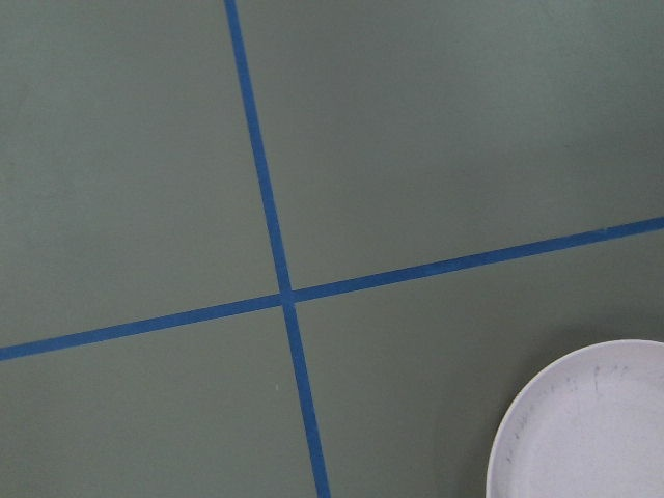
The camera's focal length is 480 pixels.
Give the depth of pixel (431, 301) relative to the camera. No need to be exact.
39 centimeters

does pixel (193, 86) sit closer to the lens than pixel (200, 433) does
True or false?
false

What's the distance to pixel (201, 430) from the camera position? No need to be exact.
38 centimeters

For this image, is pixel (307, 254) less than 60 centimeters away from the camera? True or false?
true

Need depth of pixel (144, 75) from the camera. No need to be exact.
43 centimeters

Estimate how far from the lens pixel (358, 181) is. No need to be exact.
41 centimeters

